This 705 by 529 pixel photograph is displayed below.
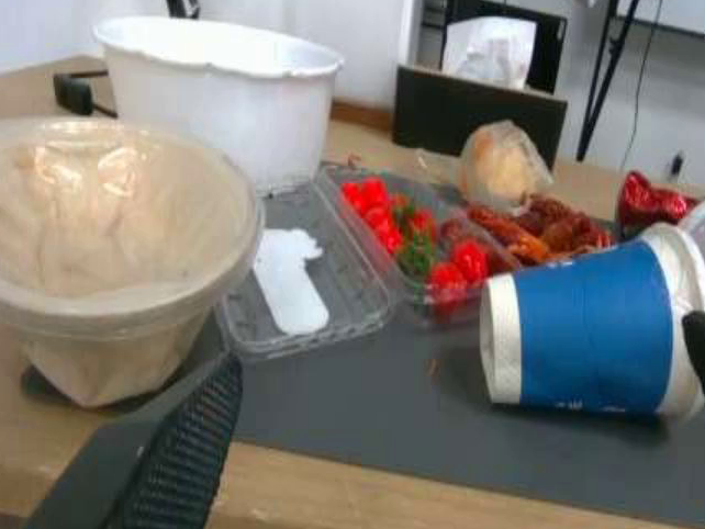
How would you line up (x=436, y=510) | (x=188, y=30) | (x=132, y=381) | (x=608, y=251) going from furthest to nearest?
1. (x=188, y=30)
2. (x=608, y=251)
3. (x=132, y=381)
4. (x=436, y=510)

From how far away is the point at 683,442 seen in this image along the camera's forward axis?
277 mm

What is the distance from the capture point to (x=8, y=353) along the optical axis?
0.948ft

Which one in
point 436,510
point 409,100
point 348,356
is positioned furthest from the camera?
point 409,100

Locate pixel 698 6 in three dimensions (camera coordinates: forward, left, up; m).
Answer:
(2.218, -1.529, 0.859)

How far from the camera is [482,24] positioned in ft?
2.35

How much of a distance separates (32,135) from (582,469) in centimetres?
34.2

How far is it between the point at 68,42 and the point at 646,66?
8.800ft

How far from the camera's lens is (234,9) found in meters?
0.80

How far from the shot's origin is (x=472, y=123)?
69.3cm

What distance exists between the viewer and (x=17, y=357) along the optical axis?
286 millimetres

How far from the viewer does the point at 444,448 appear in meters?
0.26

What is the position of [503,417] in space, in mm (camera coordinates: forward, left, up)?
(283, -84, -63)

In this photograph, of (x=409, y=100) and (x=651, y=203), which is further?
(x=409, y=100)

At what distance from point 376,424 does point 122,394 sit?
0.396ft

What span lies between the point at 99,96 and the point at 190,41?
0.527ft

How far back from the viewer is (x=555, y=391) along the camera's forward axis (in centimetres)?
27.4

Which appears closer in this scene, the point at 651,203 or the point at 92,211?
the point at 92,211

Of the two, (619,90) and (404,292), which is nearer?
(404,292)

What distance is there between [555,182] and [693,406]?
18.20 inches

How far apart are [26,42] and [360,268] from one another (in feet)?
2.40

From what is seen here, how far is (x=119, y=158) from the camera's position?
36.1 centimetres

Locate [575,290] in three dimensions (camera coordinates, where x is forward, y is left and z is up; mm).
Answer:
(271, -119, -10)
